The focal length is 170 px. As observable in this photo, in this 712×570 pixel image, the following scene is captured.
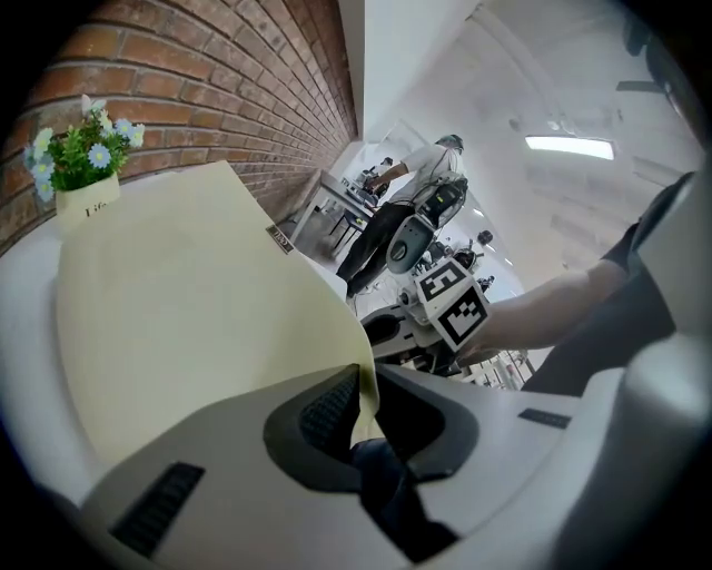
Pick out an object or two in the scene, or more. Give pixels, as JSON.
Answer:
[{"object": "brick wall", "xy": [223, 100]}, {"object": "person", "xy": [415, 184]}, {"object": "flower pot", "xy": [82, 155]}]

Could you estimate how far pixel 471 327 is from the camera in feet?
0.537

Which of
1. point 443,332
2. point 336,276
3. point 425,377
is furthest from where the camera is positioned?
point 336,276

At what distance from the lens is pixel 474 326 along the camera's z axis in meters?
0.164

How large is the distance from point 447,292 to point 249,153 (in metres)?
0.895

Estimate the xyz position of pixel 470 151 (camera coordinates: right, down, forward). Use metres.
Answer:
(1.896, -2.264, 2.130)

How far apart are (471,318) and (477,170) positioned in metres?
3.587

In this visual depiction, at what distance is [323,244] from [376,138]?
1.990 metres

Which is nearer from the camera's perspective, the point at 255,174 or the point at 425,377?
the point at 425,377

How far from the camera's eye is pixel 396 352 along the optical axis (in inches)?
7.17

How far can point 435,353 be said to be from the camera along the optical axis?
0.170 m

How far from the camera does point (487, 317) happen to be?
16.3 centimetres

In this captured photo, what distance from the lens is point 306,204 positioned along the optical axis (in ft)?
7.005

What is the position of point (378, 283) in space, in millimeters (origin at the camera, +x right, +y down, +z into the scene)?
(280, -3, 2422)

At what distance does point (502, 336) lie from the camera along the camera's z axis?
181 mm

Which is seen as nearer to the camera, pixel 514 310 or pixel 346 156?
pixel 514 310

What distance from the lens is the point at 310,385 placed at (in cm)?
7.3

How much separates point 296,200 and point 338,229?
0.967m
